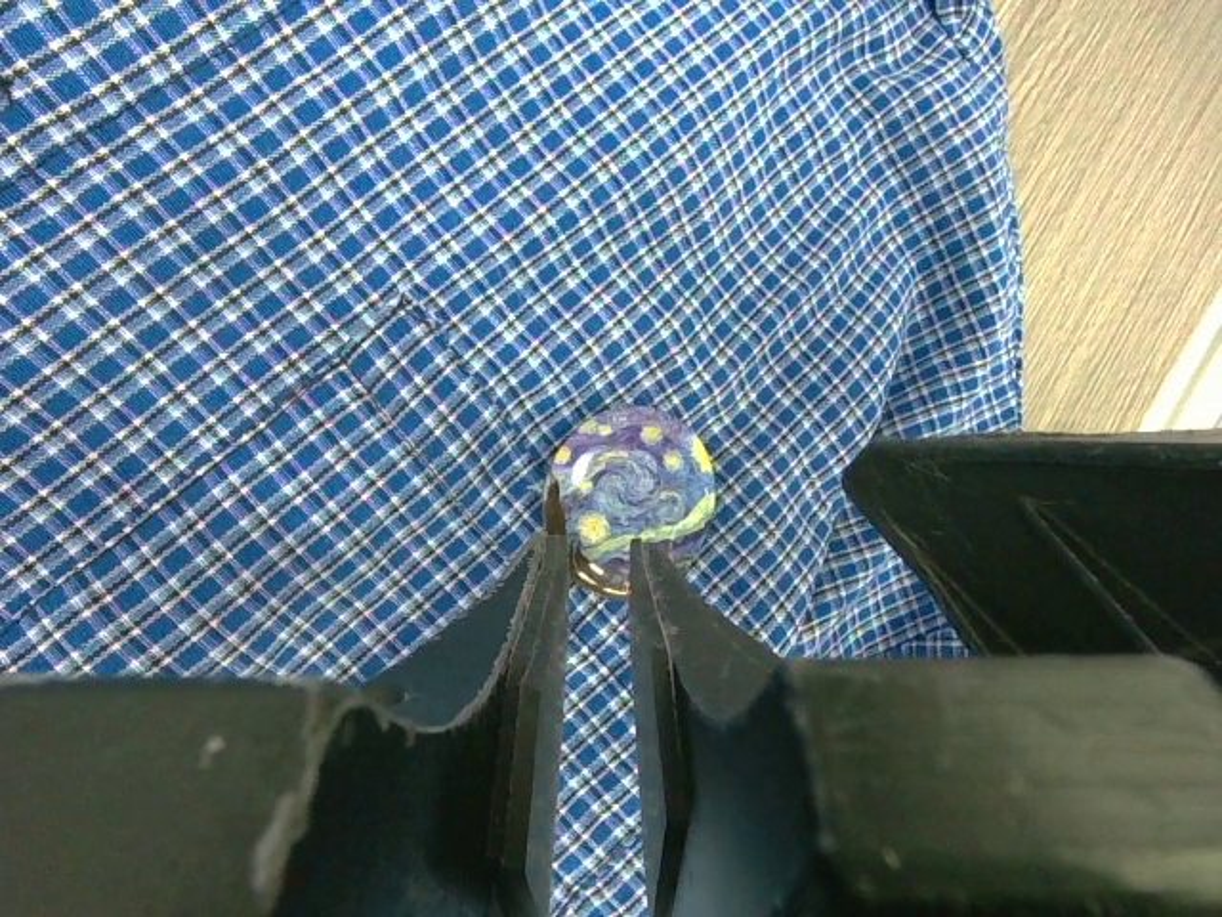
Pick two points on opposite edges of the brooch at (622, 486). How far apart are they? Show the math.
Physical span ≈ 3.1 cm
Opposite edges: (577, 429), (663, 539)
Span in pixels = √((663 - 577)² + (539 - 429)²) = 140 px
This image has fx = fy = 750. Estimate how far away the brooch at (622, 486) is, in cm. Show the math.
Depth = focal length · physical span / span in pixels = 750 · 3.1 / 140 = 16.6 cm
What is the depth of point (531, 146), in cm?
14.5
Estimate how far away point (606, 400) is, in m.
0.161
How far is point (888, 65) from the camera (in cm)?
18.4
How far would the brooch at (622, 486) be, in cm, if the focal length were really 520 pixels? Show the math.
Depth = focal length · physical span / span in pixels = 520 · 3.1 / 140 = 11.5 cm
